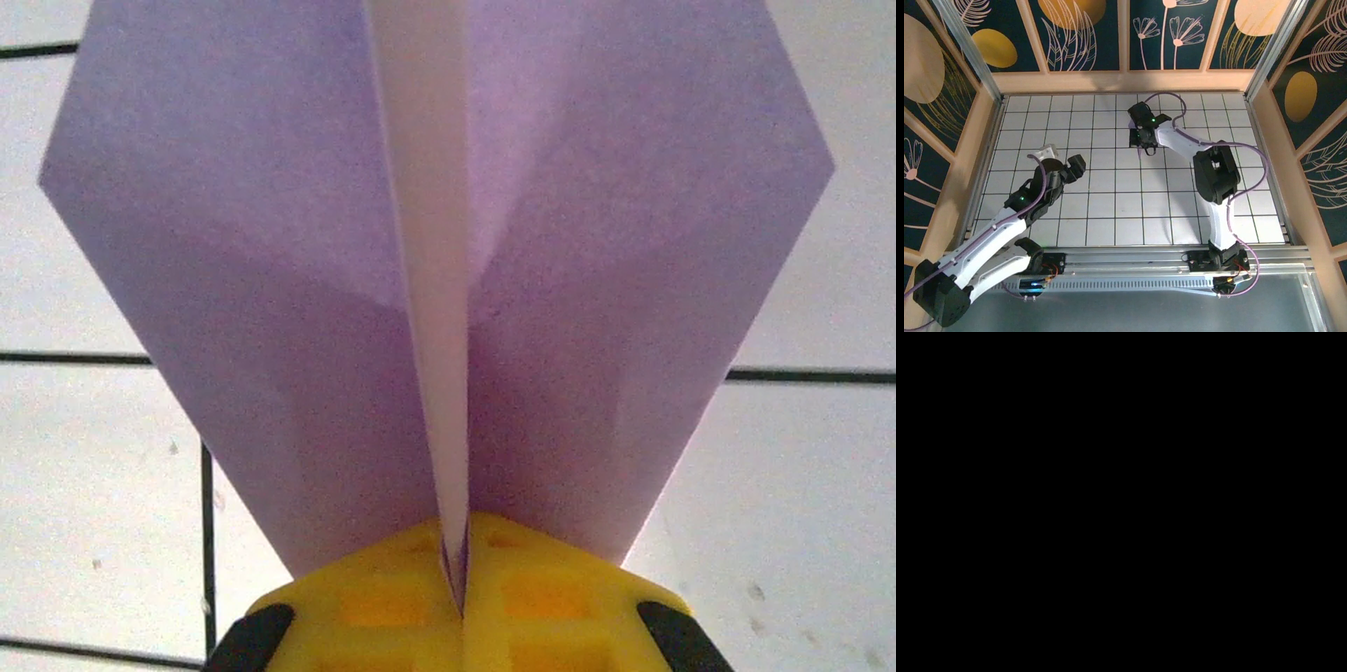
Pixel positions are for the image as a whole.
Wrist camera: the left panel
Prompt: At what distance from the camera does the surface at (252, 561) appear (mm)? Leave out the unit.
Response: 173

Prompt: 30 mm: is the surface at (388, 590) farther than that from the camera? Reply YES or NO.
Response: YES

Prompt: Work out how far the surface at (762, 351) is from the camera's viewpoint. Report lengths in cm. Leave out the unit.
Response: 14.5

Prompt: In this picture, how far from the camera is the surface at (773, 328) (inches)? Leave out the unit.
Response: 5.7

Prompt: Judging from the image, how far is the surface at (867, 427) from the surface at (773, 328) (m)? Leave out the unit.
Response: 0.035

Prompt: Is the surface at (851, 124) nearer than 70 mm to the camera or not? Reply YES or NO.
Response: NO

